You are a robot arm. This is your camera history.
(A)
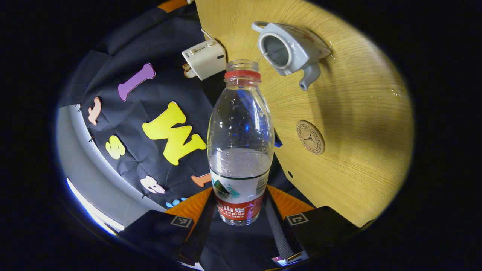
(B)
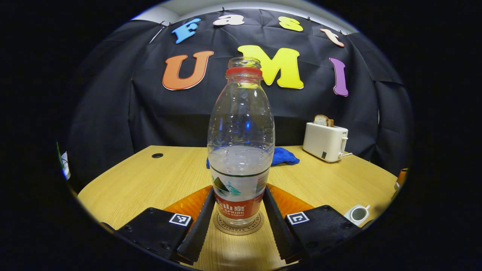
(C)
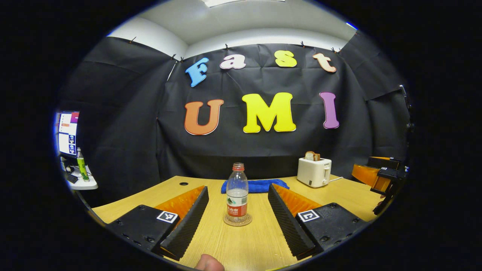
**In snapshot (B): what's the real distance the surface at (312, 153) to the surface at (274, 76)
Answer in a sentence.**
From the surface at (312, 153) to the surface at (274, 76) it is 44.7 cm.

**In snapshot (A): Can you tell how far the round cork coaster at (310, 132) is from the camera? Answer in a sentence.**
The distance from the camera to the round cork coaster at (310, 132) is 27.3 cm.

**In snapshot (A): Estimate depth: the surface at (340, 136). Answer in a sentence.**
Judging by eye, the surface at (340, 136) is 17.5 cm from the camera.

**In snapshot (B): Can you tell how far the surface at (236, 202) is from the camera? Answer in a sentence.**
Judging by eye, the surface at (236, 202) is 10.2 cm from the camera.

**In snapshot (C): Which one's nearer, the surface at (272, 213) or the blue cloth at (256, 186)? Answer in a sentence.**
The surface at (272, 213) and the blue cloth at (256, 186) differ in depth, and the closer of them is the surface at (272, 213).

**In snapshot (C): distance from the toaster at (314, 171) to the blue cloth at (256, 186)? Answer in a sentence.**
The estimated distance from the blue cloth at (256, 186) to the toaster at (314, 171) is 30.0 cm.

